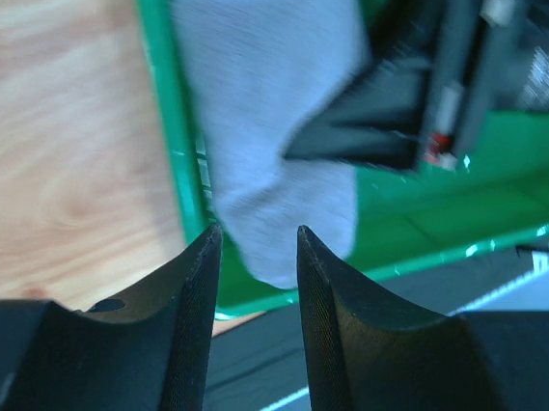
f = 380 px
Query: Along the gripper's pointing direction, how far is the fingertip plane from the grey terry-cloth towel near [270, 34]?
Result: ~8.0 centimetres
Query: Say the depth of the green tray near [431, 218].
Result: ~32.0 centimetres
Query: I need to center on the green tray near [431, 218]. Shift left or right?
Result: right
Query: By how much, and which way, is the grey terry-cloth towel near [270, 34] off to the side of the gripper?
Result: 0.5 centimetres to the right
